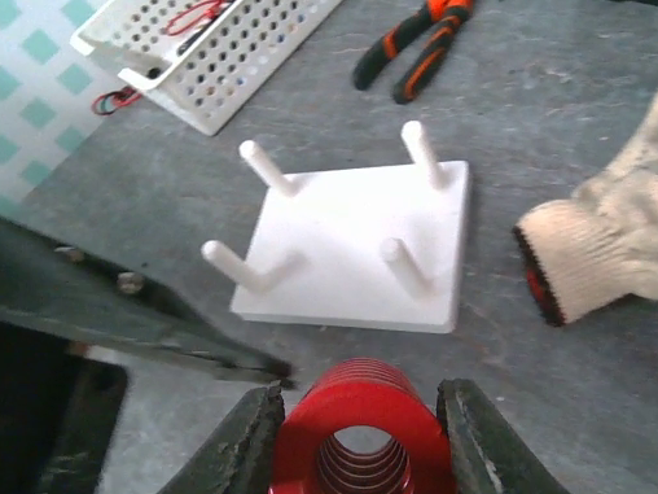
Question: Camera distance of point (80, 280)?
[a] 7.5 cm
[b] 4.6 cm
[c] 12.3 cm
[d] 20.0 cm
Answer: c

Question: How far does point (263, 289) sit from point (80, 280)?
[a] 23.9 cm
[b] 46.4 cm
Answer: a

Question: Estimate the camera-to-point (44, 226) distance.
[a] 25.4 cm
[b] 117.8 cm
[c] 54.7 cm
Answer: c

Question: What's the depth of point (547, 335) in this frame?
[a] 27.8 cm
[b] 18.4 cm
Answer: a

